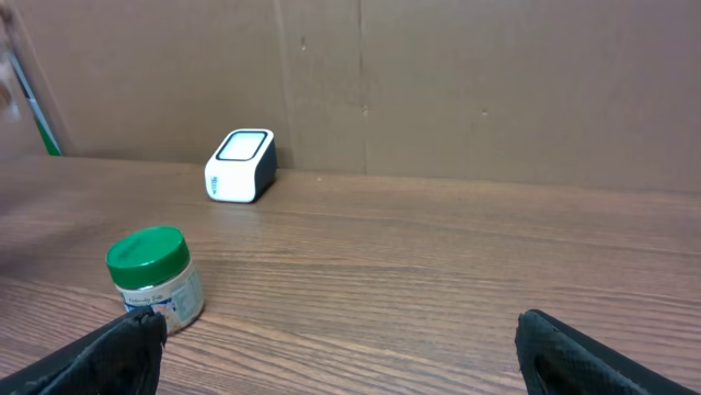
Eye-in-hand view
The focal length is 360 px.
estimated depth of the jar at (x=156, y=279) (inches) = 11.9
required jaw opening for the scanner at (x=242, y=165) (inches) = 4.6
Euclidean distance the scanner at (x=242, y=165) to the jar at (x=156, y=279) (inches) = 11.1
